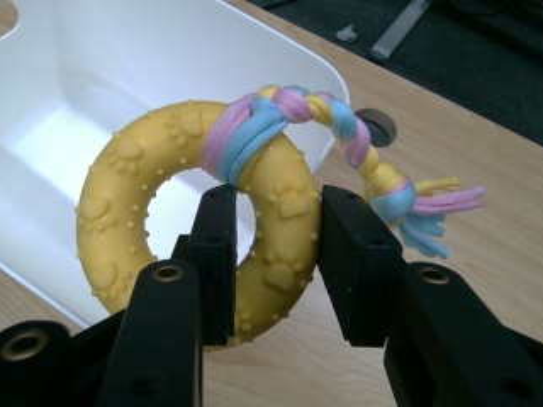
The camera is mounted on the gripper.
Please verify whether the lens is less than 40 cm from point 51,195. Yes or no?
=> Yes
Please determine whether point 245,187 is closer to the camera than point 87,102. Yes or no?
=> Yes
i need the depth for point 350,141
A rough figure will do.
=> 11 cm
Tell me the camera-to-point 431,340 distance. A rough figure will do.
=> 6 cm
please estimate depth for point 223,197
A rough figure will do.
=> 9 cm
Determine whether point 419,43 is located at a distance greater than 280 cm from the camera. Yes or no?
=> No
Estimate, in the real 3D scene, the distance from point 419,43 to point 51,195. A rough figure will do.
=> 147 cm
